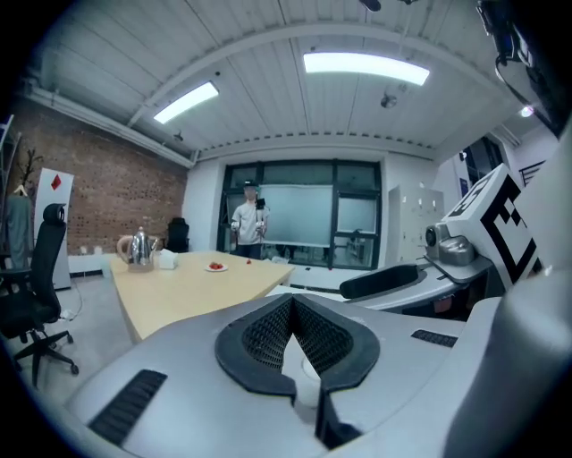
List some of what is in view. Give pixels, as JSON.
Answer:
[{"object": "white sign", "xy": [54, 184]}, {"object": "brick wall", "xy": [106, 191]}]

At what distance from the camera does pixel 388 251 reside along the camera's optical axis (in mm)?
1892

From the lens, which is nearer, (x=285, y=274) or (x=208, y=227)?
(x=285, y=274)

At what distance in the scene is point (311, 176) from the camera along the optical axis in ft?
8.817

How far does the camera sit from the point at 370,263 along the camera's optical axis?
237.4cm

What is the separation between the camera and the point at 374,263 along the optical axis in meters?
2.313

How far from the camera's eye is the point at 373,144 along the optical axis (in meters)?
1.998

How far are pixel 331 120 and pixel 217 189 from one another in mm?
2660

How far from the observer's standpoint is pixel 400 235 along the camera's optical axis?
1.601m

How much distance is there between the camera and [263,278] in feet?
2.437

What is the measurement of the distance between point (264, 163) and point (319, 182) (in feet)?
4.364

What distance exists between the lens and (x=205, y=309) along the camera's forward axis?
36.5 cm

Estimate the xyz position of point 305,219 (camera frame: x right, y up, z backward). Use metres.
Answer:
(0.318, 0.162, -2.662)

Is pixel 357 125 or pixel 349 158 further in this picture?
pixel 349 158

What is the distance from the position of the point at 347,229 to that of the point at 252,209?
5.818 feet

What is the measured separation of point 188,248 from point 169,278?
2856 mm

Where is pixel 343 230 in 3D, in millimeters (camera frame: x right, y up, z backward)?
(1047, -50, -2495)

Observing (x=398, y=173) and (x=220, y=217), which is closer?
(x=398, y=173)
